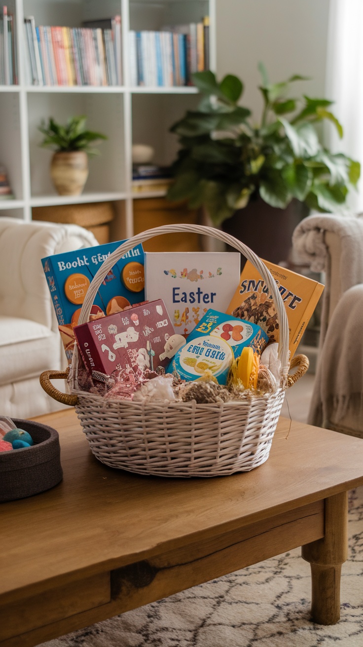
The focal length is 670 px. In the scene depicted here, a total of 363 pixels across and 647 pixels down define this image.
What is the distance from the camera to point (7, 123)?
2781mm

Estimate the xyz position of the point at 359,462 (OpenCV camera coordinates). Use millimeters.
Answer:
(277, 216, 1043)

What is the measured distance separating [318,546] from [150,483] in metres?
0.32

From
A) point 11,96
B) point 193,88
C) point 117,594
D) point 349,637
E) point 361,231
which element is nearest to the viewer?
point 117,594

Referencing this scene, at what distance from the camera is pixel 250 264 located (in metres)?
1.17

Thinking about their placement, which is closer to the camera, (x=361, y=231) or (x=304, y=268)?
(x=361, y=231)

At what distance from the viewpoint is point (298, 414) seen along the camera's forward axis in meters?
2.31

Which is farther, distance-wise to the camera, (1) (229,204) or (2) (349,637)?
(1) (229,204)

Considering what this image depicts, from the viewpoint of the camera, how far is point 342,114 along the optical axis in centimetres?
309

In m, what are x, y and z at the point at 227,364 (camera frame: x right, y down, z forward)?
(0.07, 0.06, 1.01)

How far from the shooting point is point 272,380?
98 centimetres

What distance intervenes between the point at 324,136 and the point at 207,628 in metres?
2.58

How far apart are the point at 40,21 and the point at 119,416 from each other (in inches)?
106

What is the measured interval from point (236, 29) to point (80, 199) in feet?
4.60

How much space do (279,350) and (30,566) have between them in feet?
1.57

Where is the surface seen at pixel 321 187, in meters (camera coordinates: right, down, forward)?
(0.62, -0.61, 2.98)

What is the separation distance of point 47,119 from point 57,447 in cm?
255

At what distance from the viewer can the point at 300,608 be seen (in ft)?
3.93

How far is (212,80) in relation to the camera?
3.12 m

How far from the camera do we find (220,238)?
104 cm

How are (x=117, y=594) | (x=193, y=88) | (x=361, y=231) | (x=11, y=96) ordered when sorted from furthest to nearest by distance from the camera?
(x=193, y=88), (x=11, y=96), (x=361, y=231), (x=117, y=594)

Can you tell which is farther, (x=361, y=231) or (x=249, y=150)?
(x=249, y=150)

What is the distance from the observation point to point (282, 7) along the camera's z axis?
3.35m
